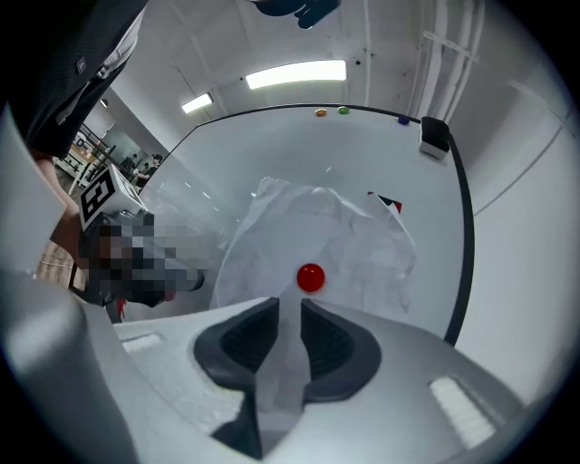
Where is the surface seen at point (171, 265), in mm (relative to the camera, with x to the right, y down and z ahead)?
(-125, 37, 115)

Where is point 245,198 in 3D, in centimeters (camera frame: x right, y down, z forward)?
(-7.9, -5.6, 22.9)

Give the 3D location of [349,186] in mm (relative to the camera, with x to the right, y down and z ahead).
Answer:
(85, -64, 185)

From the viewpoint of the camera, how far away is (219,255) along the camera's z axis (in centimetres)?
19.3

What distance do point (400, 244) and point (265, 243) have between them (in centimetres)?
16.4

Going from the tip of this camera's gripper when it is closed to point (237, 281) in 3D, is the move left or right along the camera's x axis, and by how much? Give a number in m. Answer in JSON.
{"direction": "left", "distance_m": 0.060}

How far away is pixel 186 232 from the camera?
238mm

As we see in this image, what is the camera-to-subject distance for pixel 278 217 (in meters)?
0.18

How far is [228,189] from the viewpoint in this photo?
0.25 metres

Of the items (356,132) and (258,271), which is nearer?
(258,271)

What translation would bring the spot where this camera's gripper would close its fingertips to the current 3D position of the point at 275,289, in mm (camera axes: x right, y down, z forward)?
(-10, 15, 43)

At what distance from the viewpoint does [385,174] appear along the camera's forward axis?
0.582ft

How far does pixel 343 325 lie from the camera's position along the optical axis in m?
0.06

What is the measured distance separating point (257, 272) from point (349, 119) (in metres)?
0.38

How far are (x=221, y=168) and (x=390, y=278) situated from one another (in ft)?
1.26

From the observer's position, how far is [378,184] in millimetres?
174

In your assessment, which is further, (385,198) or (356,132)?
(356,132)

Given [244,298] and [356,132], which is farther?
[356,132]

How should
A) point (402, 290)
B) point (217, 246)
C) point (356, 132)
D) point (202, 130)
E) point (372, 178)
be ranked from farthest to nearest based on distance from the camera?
point (202, 130) > point (356, 132) > point (217, 246) > point (372, 178) > point (402, 290)

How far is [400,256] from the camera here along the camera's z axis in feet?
0.42

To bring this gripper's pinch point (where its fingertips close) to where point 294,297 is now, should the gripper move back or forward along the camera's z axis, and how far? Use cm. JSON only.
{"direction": "forward", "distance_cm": 3.4}

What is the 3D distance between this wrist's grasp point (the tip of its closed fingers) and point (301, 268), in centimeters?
4.8

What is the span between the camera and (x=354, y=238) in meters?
0.15

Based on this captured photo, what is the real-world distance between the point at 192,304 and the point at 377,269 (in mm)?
257

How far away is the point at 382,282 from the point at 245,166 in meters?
0.31

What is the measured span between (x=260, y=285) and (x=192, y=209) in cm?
23.8

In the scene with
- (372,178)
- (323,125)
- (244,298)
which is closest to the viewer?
(244,298)
